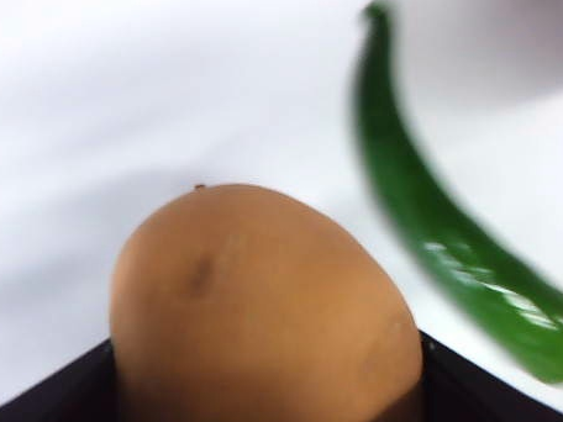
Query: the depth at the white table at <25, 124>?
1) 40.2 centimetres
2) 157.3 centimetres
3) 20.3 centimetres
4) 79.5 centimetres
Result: 3)
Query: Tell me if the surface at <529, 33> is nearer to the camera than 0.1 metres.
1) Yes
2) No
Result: 2)
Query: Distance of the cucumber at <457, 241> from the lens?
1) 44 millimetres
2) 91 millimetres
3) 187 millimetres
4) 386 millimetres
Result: 3)
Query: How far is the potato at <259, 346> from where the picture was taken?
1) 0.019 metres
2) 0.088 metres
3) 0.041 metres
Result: 2)
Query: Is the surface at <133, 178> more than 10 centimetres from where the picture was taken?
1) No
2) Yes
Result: 2)
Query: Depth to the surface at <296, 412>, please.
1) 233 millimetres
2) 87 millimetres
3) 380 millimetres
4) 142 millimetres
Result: 2)
